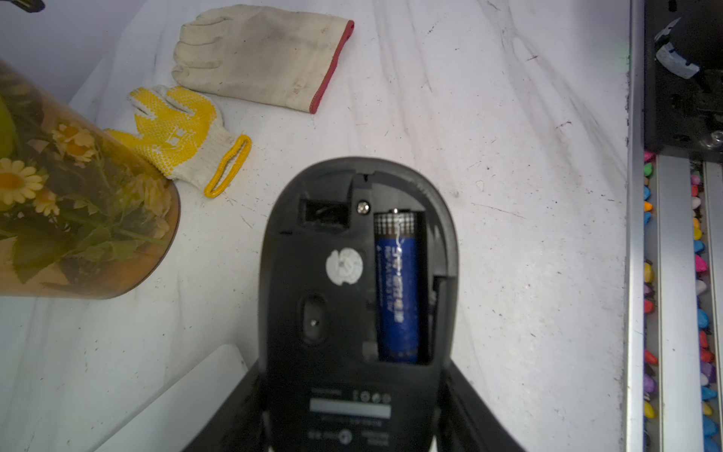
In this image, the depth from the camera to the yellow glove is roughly 31.0 centimetres.
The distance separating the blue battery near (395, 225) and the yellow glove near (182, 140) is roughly 33.9 centimetres.
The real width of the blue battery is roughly 1.2 centimetres.
